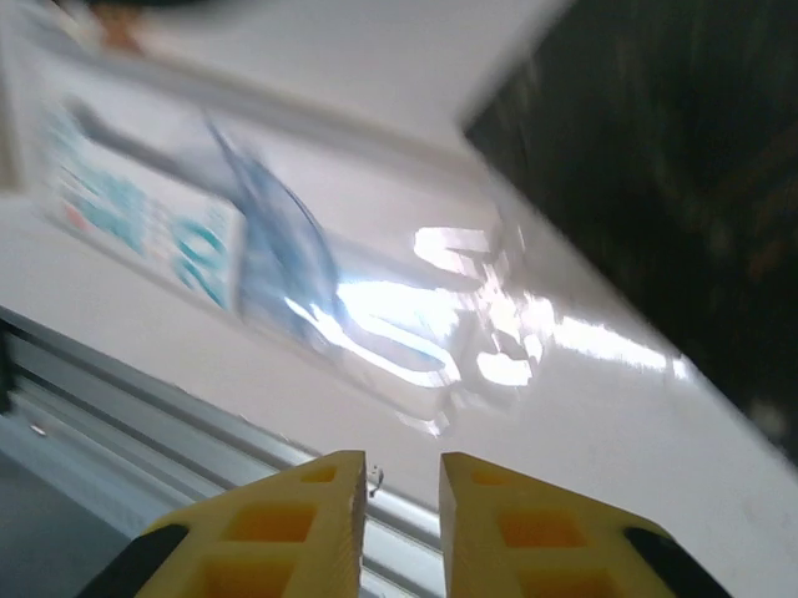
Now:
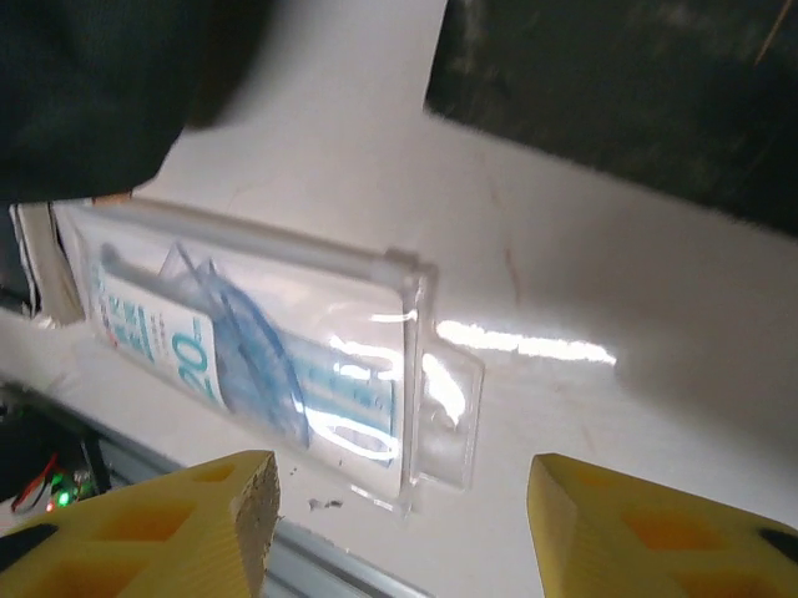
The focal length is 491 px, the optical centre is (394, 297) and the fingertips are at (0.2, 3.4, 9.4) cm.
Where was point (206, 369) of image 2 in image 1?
[221, 269]
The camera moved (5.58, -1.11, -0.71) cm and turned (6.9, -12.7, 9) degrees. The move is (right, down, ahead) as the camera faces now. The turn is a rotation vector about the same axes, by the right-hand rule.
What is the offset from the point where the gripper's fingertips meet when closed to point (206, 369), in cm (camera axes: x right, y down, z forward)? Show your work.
Match in image 1: (221, 269)
Lens distortion: small
With the camera's turn undone = (221, 269) rotated by (-6.9, 12.7, -9) degrees = (338, 346)
Parallax in x = 338 - 206 = 132 px
Pixels from centre = 338 - 394 = -56 px
Depth = (focal length × move right - pixels from centre × move ahead) / parallax = (491 × 5.58 - (-56) × (-0.71)) / 132 = (2739.78 - 39.76) / 132 = 2700.02 / 132 = 20.5 cm
Right of the camera = (x - centre x) × depth / focal length = (206 - 394) × 20.5 / 491 = -7.8 cm
Down from the camera = (y - centre y) × depth / focal length = (369 - 297) × 20.5 / 491 = 3.0 cm
From the fingertips = (right, down, depth) - fingertips = (-7.8, 3.0, 20.5) - (0.2, 3.4, 9.4) = (-8.0, -0.4, 11.1) cm
Between the fingers? no
